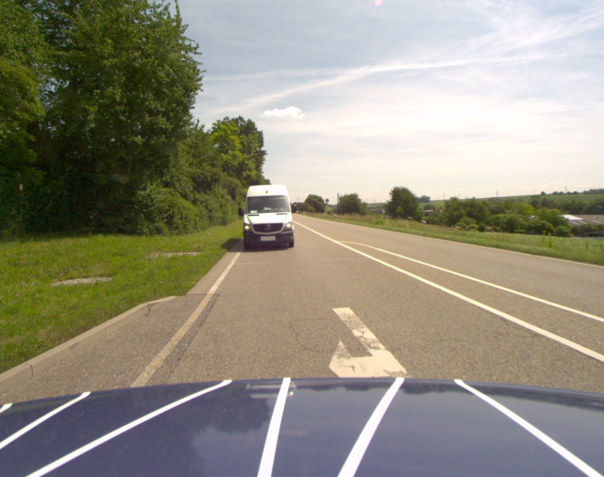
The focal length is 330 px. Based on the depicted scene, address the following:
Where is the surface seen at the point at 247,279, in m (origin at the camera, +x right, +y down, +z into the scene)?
(-1.32, 0.96, 7.95)

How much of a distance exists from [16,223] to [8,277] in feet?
24.9

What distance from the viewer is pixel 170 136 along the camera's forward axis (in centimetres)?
1685

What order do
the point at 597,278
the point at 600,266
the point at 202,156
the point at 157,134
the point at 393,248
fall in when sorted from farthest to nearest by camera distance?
the point at 202,156 → the point at 157,134 → the point at 393,248 → the point at 600,266 → the point at 597,278

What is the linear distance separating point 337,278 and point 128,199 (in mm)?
12009

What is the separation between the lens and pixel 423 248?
13288 mm

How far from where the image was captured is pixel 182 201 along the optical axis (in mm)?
18897

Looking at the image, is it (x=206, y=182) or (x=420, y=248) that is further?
(x=206, y=182)

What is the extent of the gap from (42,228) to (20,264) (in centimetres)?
763

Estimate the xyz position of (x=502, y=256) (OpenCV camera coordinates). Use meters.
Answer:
(6.58, 0.54, 11.40)

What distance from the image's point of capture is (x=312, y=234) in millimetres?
19888

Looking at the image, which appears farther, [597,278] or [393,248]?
[393,248]

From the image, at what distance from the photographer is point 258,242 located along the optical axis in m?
12.1

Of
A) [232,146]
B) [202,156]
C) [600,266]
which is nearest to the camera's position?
[600,266]

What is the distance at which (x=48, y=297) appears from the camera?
6.25m

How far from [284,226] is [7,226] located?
9.40 meters

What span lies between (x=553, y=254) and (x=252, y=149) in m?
50.4

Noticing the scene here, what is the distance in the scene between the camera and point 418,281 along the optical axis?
24.7 ft

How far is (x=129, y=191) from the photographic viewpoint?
15.6 metres

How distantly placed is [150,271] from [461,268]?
27.8 ft

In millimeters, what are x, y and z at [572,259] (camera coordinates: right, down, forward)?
(7609, 563, 9883)

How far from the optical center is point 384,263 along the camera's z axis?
32.1 ft
